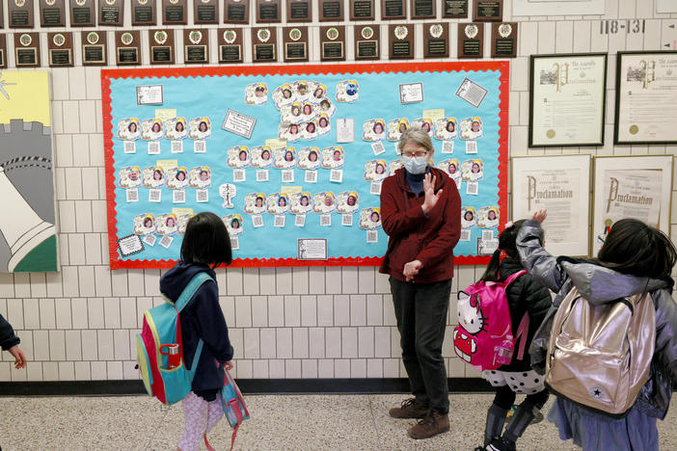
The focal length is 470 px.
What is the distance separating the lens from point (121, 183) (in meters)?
2.88

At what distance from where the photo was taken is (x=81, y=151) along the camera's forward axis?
2.89 m

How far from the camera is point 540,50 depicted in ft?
9.21

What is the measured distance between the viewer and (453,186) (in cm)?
244

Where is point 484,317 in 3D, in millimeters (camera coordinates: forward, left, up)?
(1872, -580, -365)

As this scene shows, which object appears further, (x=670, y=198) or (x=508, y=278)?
(x=670, y=198)

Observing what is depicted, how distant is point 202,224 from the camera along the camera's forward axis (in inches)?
66.7

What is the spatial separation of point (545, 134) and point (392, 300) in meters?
1.36

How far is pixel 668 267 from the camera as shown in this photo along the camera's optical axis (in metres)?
1.44

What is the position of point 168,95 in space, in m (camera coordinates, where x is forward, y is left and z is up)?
(2.84, 1.02, 0.78)

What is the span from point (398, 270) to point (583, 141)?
1.44 metres

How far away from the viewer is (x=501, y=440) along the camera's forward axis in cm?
199

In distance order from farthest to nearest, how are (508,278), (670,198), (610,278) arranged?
(670,198), (508,278), (610,278)

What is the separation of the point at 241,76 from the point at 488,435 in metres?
2.32

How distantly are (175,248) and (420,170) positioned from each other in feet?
5.14

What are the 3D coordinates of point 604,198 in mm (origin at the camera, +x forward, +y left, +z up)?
(2875, -1619, 167)

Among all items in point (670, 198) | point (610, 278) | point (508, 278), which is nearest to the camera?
point (610, 278)

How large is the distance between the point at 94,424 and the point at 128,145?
1.62 meters

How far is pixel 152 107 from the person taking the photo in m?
2.85

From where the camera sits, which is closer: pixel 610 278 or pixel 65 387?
pixel 610 278

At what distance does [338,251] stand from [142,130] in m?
1.40

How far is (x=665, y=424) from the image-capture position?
2.54m

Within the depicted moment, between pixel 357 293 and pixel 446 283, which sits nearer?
pixel 446 283
